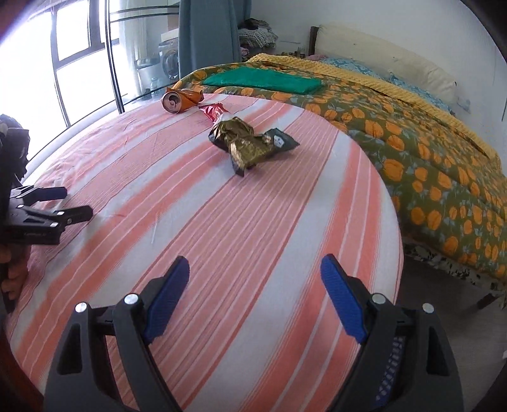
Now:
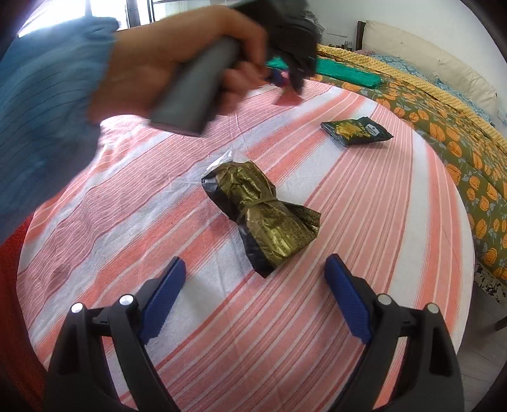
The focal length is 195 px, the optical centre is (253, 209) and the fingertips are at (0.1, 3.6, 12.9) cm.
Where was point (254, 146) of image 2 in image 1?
[157, 177]
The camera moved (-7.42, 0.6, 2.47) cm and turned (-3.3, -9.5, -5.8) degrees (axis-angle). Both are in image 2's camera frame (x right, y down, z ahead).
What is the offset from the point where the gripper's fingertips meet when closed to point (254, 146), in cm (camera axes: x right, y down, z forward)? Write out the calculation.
Match in image 1: (157, 177)
Lens distortion: too large to triangulate
Depth ≈ 19.7 cm
Right of the camera ≈ 0.2 cm
Down from the camera ≈ -6.7 cm
Offset = (right, down, depth) − fingertips = (0.2, -6.7, 19.7) − (0.1, 3.6, 12.9) = (0.1, -10.3, 6.8) cm
Between the fingers? no
